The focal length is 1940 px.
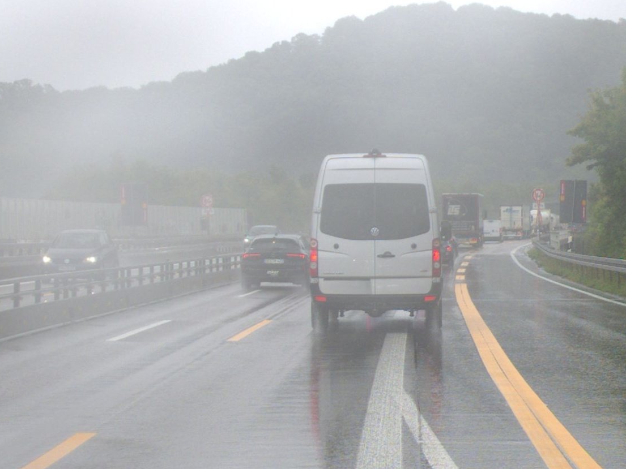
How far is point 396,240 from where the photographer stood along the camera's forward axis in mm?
27811

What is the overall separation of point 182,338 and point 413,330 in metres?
3.33

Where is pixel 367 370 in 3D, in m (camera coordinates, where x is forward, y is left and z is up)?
(27.91, -0.79, -1.94)

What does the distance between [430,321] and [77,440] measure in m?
14.4

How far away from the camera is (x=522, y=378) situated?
19.2m

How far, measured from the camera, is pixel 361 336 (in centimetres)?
2789

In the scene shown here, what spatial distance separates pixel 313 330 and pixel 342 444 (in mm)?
1682

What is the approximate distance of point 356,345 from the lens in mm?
27827

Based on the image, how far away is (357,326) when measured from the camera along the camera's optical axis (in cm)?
2843

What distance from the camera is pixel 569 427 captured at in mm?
14625

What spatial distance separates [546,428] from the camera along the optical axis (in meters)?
14.6

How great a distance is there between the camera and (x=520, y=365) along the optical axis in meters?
20.8

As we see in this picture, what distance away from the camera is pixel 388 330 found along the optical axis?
2790 centimetres

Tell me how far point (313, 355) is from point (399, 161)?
304cm

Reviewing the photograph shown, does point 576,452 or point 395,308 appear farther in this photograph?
point 395,308

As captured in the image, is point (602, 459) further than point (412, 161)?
No

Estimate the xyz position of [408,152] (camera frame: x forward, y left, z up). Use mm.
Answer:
(27906, -1368, 1173)

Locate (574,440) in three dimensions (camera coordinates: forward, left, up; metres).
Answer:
(13.72, -1.86, -1.46)

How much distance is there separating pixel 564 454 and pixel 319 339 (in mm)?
14913

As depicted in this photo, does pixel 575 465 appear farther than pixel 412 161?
No

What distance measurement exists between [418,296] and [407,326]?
684 mm
